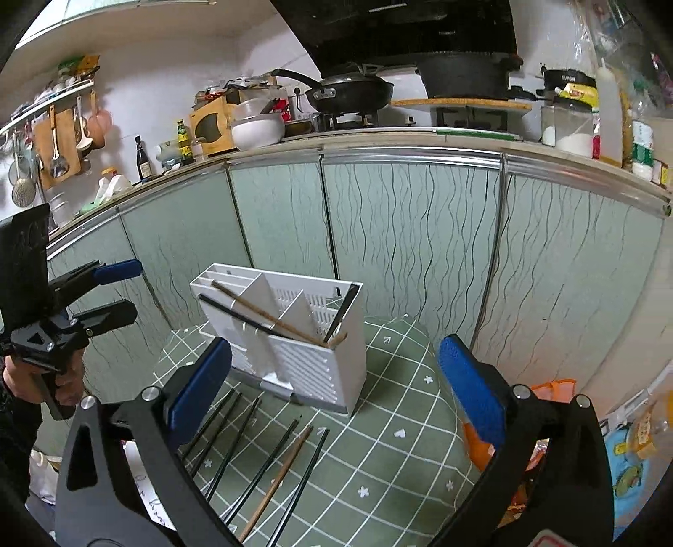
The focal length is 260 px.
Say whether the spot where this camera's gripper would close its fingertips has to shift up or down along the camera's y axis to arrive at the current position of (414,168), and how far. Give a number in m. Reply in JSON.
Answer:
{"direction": "up", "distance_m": 0.253}

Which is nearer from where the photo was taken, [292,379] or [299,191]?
[292,379]

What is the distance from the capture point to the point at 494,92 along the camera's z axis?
479 millimetres

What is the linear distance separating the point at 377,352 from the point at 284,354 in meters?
0.20

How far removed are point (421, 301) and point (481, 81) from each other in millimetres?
649

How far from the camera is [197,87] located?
42.63 inches

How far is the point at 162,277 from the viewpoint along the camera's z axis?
762mm

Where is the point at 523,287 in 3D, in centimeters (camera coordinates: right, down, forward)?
(42.2, 4.1, 46.3)

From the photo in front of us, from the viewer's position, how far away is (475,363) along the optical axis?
8.3 centimetres

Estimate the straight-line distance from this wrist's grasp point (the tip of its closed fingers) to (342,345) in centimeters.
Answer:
13.0

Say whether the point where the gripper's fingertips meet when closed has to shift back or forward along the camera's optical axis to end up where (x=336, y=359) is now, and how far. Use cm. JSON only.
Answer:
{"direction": "forward", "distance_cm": 11.6}

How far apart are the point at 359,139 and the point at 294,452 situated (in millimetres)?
627

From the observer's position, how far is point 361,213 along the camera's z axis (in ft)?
2.15

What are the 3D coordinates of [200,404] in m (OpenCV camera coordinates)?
(-0.048, 0.049, 0.075)

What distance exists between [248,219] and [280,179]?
0.885ft

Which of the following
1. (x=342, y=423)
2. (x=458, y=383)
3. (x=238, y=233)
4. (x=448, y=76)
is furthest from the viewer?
(x=238, y=233)

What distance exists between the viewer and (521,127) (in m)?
0.67

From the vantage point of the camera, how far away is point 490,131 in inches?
17.48

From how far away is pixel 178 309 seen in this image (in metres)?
0.84

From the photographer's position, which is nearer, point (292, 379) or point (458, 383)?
point (458, 383)

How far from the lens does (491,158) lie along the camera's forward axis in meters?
0.40

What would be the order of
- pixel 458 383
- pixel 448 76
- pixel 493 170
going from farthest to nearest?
pixel 448 76 → pixel 493 170 → pixel 458 383

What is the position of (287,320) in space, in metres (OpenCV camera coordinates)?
(-0.055, 0.062, 0.302)

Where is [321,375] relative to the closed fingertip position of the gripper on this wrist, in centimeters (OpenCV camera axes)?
(-1.6, 8.6, 14.9)

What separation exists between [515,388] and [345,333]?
0.643 feet

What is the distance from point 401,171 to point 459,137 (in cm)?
15.5

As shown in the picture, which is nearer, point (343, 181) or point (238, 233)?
point (343, 181)
